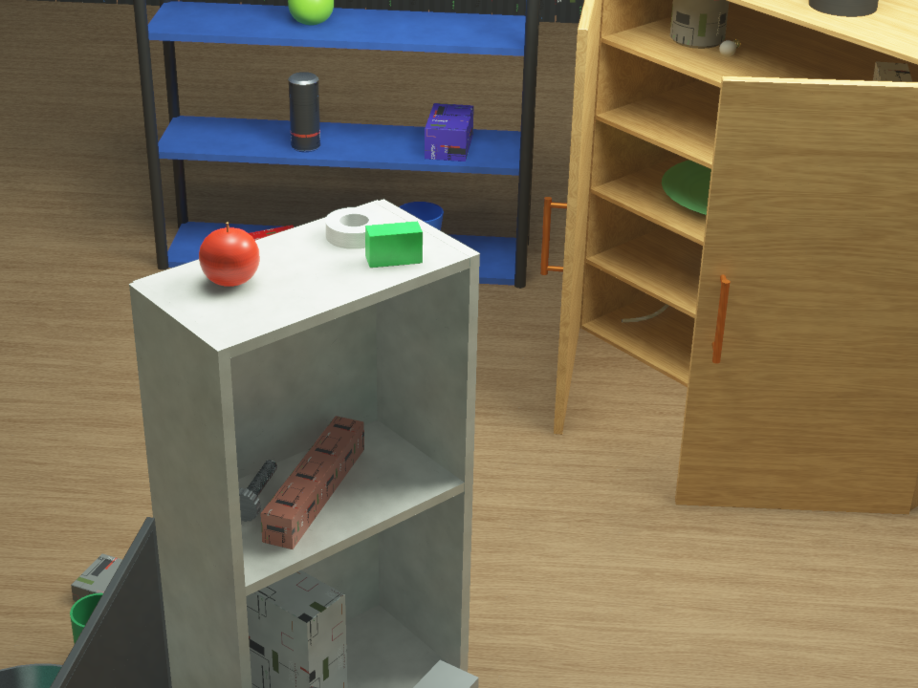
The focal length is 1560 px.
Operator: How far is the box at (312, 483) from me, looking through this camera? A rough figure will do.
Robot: 1.7 m.
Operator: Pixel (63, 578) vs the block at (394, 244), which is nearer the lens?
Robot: The block at (394, 244) is closest.
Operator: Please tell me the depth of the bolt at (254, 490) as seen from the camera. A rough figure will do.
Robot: Close to 1.7 m.
